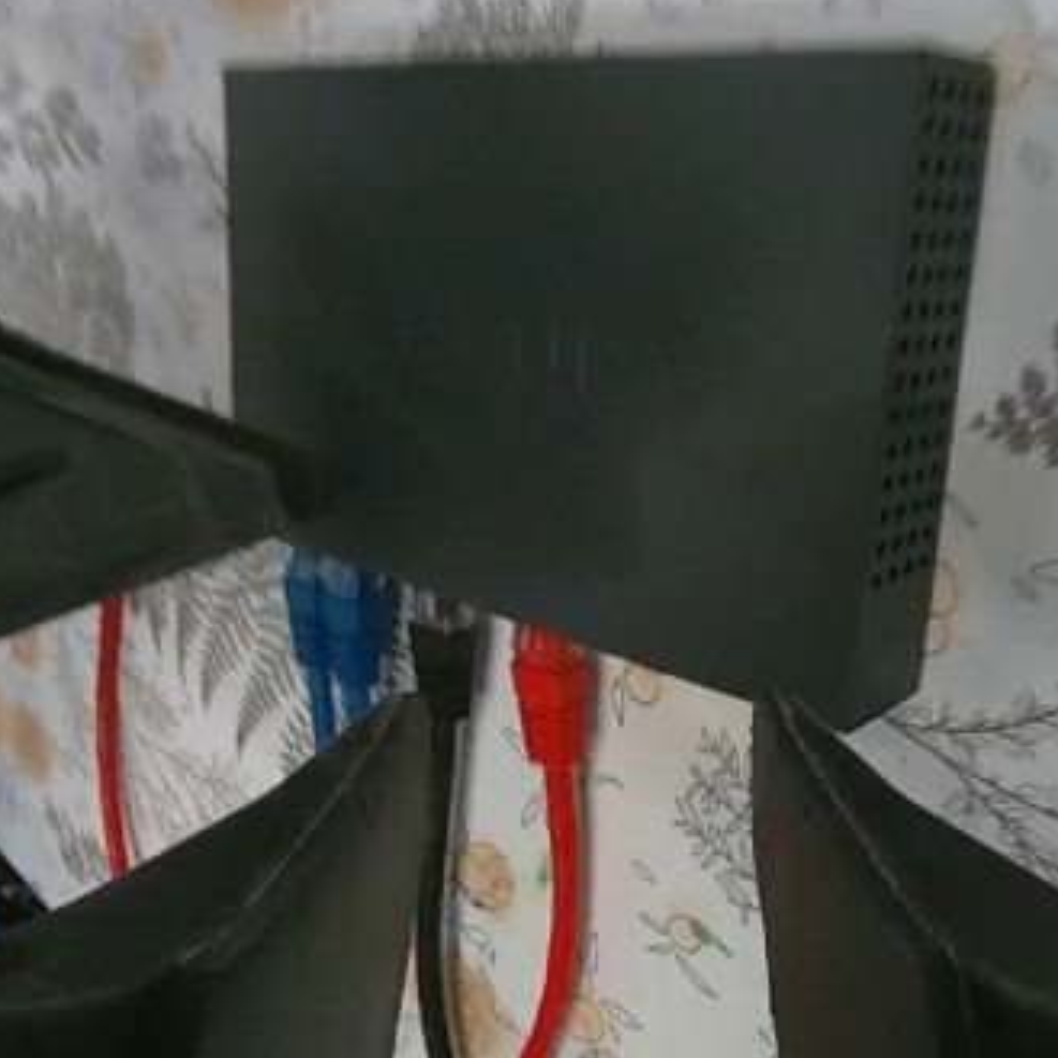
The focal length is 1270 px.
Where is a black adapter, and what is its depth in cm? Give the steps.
Position in the image: (609, 319)
Edge pixels: (609, 56), (609, 651)
Size in the image = 651 - 56 = 595 px
Physical size: about 9.7 cm
Distance = focal length * physical size / size in the image = 1270 * 9.7 / 595 = 20.7 cm
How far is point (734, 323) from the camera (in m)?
0.19
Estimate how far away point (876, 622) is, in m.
0.19
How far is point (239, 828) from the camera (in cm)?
10.1
